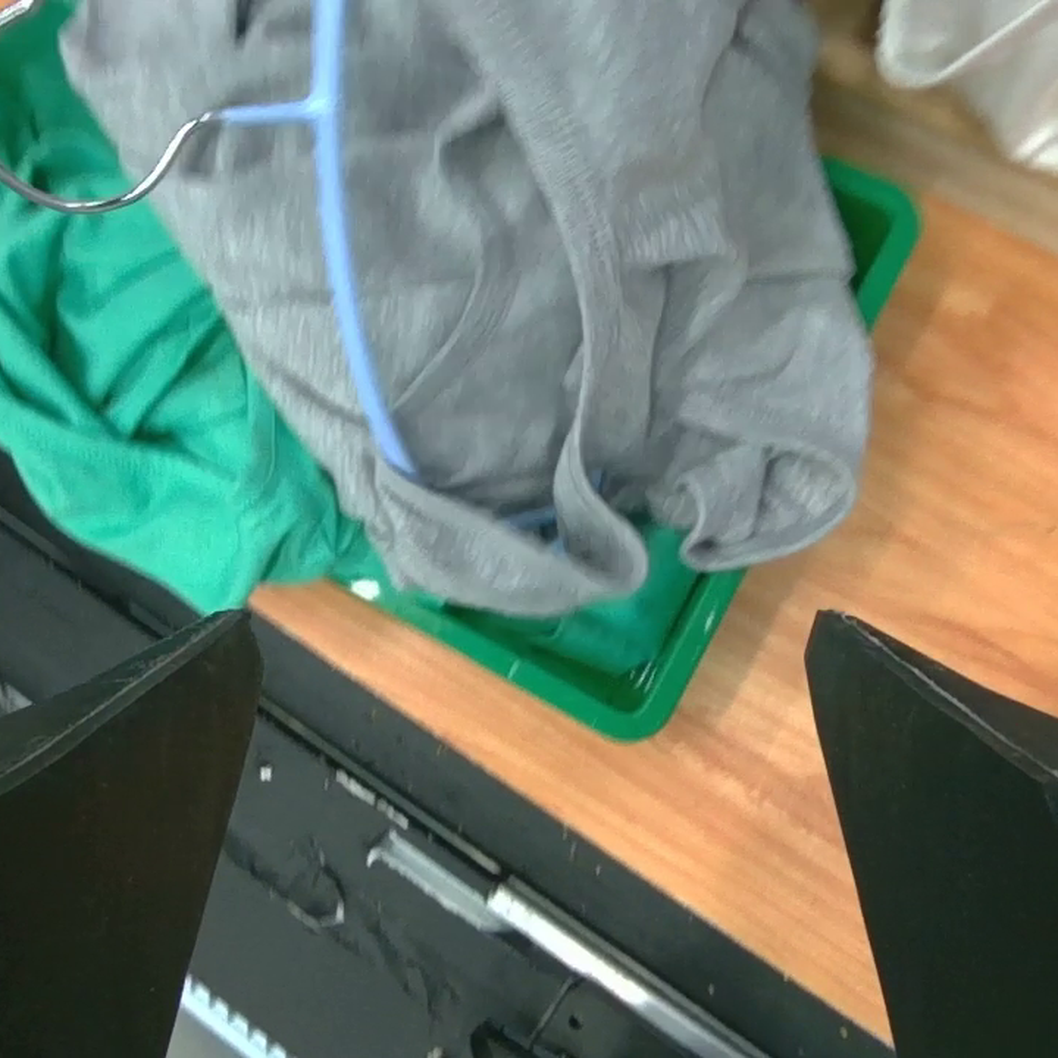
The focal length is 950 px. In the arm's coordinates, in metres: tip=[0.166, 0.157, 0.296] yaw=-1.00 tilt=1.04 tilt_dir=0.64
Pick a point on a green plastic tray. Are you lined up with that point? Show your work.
Green plastic tray: pixel (620, 707)
Going straight down, the gripper lands at: (609, 659)
Offset right in the image ≈ 0.006 m
Offset up in the image ≈ -0.019 m
Image right, in the arm's axes = (cos(yaw), sin(yaw)) = (cos(-1.00), sin(-1.00)) = (0.540, -0.841)
Image up, in the arm's axes = (-sin(yaw), cos(yaw)) = (0.841, 0.540)
Move = offset right × image right + offset up × image up = 0.006 × (0.540, -0.841) + (-0.019) × (0.841, 0.540) = (-0.013, -0.015) m
New position = tip + move = (0.166, 0.157) + (-0.013, -0.015) = (0.153, 0.142) m
Distance to move = √((-0.013)² + (-0.015)²) = 0.01985 m
Lined up (within 0.02 m)? 0.01985 < 0.02, so yes
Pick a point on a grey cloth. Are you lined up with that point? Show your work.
Grey cloth: pixel (600, 240)
Going straight down, the gripper lands at: (609, 659)
Offset right in the image ≈ 0.005 m
Offset up in the image ≈ 0.134 m
Image right, in the arm's axes = (cos(yaw), sin(yaw)) = (cos(-1.00), sin(-1.00)) = (0.540, -0.841)
Image up, in the arm's axes = (-sin(yaw), cos(yaw)) = (0.841, 0.540)
Move = offset right × image right + offset up × image up = 0.005 × (0.540, -0.841) + 0.134 × (0.841, 0.540) = (0.115, 0.068) m
New position = tip + move = (0.166, 0.157) + (0.115, 0.068) = (0.281, 0.225) m
Distance to move = √(0.115² + 0.068²) = 0.134 m
Lined up (within 0.02 m)? 0.134 ≥ 0.02, so no
